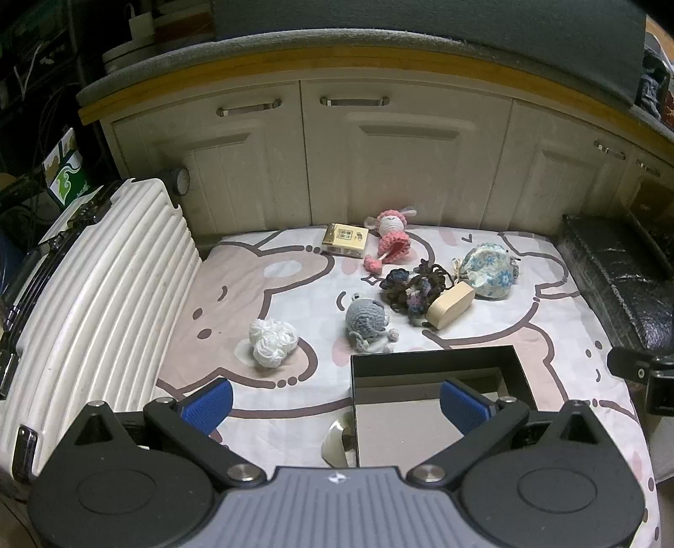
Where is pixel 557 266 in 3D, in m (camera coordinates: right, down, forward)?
(0.426, -0.090, 0.517)

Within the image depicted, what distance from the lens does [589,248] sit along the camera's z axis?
451mm

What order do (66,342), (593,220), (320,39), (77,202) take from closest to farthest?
(66,342), (320,39), (77,202), (593,220)

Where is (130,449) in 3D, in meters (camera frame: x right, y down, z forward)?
(-0.051, 0.034, 0.061)

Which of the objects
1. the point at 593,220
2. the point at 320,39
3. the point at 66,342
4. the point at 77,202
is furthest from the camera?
the point at 593,220

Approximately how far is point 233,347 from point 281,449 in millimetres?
156

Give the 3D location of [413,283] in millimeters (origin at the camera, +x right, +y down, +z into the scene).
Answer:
(101, -39, 425)

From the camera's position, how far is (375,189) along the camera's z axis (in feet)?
1.70

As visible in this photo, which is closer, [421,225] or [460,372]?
[460,372]

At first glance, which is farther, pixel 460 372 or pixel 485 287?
pixel 485 287

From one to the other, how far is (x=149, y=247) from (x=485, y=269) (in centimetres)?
49.0

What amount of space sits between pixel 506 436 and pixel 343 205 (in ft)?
1.71

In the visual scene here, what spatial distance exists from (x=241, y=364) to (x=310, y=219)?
300mm

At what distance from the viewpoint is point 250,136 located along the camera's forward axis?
42.7 centimetres

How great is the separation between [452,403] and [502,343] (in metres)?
0.34

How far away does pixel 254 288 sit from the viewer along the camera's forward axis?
1.570ft

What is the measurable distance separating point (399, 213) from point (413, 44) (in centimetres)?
28.5

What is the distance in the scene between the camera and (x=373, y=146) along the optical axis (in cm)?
45.5

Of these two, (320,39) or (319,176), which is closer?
(320,39)

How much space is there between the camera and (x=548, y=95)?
13.23 inches

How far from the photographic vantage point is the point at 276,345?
1.246 ft

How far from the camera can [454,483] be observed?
0.06 meters

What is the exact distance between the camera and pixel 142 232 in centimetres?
35.9
